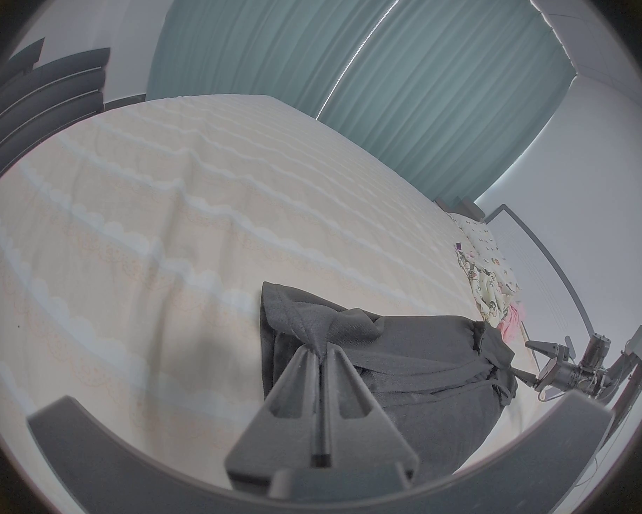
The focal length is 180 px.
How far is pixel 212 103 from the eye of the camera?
1.181ft

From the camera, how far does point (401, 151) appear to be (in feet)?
4.302

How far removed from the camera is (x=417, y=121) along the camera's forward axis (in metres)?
1.116

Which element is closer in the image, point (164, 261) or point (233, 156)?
point (164, 261)

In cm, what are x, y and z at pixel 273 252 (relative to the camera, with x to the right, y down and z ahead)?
(-4.4, -0.5, 16.9)

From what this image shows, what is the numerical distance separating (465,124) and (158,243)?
1.943m

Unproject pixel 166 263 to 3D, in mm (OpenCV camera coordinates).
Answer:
(-112, 5, 107)

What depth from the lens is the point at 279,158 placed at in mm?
307

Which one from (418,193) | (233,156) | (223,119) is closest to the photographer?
(233,156)

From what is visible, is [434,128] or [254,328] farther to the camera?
[434,128]

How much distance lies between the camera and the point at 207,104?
1.104 ft

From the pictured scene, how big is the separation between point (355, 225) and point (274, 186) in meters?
0.141

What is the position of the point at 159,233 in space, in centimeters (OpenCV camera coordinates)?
(-12.9, -1.8, 11.5)

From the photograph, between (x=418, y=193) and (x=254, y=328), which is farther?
(x=418, y=193)

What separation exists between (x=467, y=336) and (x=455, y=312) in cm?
6.8

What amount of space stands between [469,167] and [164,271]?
2.106 meters

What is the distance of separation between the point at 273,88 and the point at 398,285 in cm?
154.3

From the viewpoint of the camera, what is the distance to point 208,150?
21.4 centimetres

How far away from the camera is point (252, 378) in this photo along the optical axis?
3.83 inches

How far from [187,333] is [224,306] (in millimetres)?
31

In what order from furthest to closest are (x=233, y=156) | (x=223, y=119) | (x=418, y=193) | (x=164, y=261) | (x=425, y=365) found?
(x=418, y=193) → (x=223, y=119) → (x=233, y=156) → (x=425, y=365) → (x=164, y=261)

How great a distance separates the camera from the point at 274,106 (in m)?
0.661

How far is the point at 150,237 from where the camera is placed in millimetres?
109
